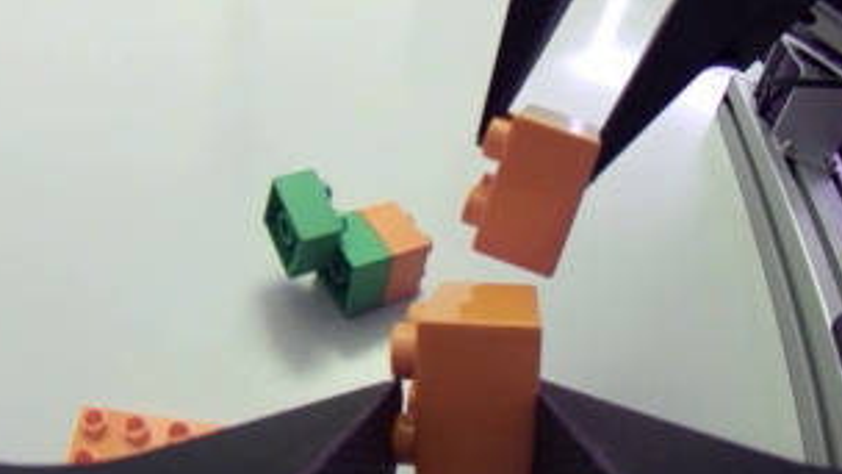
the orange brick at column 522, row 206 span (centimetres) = 3.4
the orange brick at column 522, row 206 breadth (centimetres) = 1.9
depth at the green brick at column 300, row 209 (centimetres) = 25.3
